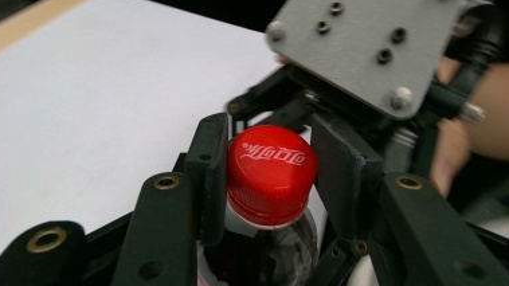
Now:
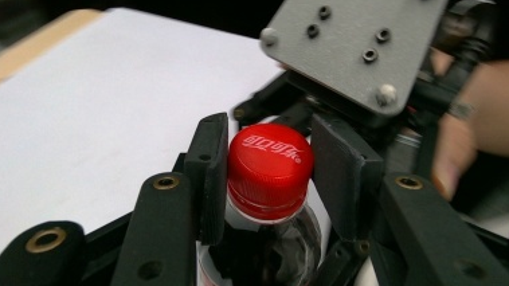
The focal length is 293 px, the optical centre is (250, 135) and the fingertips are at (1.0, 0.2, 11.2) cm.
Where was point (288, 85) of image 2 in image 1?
[287, 80]
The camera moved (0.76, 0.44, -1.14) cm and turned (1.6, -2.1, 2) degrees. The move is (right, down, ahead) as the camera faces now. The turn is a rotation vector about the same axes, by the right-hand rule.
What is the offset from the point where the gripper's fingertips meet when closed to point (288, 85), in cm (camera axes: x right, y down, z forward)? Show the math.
Same point in image 1: (287, 80)
Lens distortion: small
With the camera's turn undone = (287, 80) rotated by (-1.6, 2.1, -2) degrees = (296, 87)
Shift in x = 296 - 288 = 8 px, too small to triangulate
Depth ≈ 15.9 cm
Right of the camera = (x - centre x) * depth / focal length = (288 - 250) * 15.9 / 293 = 2.1 cm
Down from the camera = (y - centre y) * depth / focal length = (85 - 135) * 15.9 / 293 = -2.7 cm
From the fingertips = (right, down, depth) - fingertips = (2.1, -2.7, 15.9) - (1.0, 0.2, 11.2) = (1.1, -2.9, 4.7) cm
Between the fingers? no
